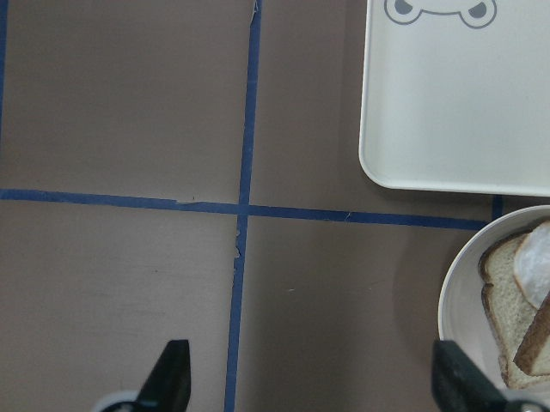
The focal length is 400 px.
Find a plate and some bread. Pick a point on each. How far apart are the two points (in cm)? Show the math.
Plate: at (462, 322), depth ≈ 37.4 cm
Bread: at (510, 315), depth ≈ 36.0 cm
Offset across the image ≈ 3.8 cm
Depth offset = 37.4 − 36.0 = 1.4 cm
Total distance = √(offset across the image² + depth offset²) = √(3.8² + 1.4²) = 4.0 cm
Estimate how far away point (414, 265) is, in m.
0.38
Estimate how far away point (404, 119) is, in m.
0.37
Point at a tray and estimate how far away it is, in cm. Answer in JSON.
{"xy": [455, 107], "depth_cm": 37.3}
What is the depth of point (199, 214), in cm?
38.0
